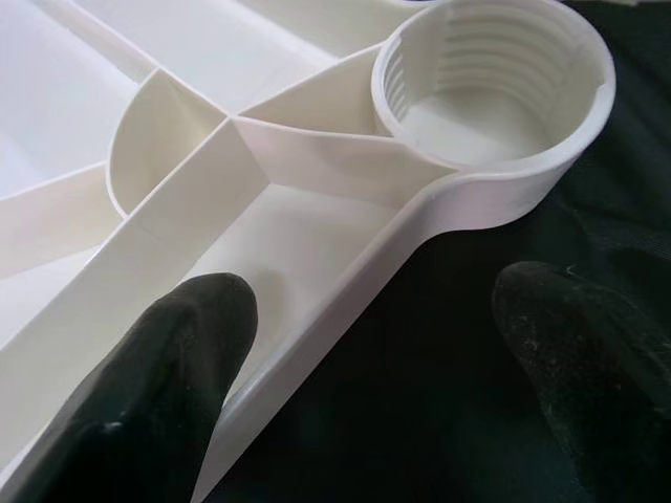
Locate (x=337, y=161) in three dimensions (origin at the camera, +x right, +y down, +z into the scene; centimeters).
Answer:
(0.0, -2.7, 13.0)

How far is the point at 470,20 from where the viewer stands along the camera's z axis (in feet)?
0.389

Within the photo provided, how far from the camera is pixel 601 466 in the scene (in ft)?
0.215

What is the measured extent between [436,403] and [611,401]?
4.7 cm

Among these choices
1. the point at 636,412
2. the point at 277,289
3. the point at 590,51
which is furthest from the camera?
the point at 277,289

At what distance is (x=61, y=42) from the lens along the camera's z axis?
0.624ft

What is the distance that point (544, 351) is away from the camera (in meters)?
0.079

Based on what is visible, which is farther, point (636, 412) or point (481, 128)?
point (481, 128)

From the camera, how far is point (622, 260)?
11.5cm

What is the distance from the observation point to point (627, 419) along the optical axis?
0.193 feet

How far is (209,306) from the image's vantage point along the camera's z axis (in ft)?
0.265

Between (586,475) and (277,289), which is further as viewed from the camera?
(277,289)

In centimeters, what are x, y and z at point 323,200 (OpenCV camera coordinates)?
(-0.4, -1.7, 14.3)

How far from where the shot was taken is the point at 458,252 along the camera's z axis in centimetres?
11.7

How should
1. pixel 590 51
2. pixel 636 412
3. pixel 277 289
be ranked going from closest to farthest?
1. pixel 636 412
2. pixel 590 51
3. pixel 277 289

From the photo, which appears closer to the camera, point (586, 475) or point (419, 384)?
point (586, 475)

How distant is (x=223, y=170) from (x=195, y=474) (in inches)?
3.59

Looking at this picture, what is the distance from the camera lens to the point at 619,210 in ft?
0.391

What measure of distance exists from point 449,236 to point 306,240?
46mm

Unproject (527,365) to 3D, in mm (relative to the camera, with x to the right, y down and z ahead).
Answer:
(40, 23, 88)

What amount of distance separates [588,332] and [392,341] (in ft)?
0.166

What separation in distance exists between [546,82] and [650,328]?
84mm
